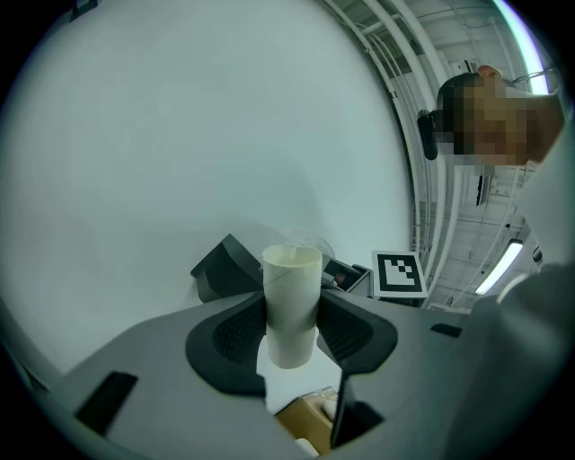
| distance camera to the tube seen at [292, 304] | 0.078 m |
| depth excess of pixel [385, 142] over pixel [293, 207] | 0.311 m |
| distant one of pixel [256, 168], pixel [177, 273] | pixel [256, 168] |
| farther from viewpoint pixel [384, 321] vs the holder seen at [226, 267] | the holder seen at [226, 267] |
| Distance (the tube seen at [292, 304], the holder seen at [226, 267]) | 0.177 m |
| camera-to-pixel [210, 159] distance | 0.187 m |
| depth to pixel [195, 128] | 0.162 m |
